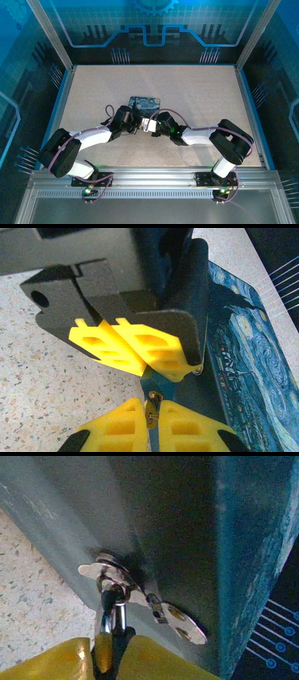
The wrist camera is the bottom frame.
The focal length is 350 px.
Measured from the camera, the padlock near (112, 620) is 93 millimetres away.
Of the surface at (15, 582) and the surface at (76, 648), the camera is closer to the surface at (76, 648).
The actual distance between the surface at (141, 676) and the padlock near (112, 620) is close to 23 millimetres.
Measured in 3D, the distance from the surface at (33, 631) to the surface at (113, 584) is 96 millimetres.
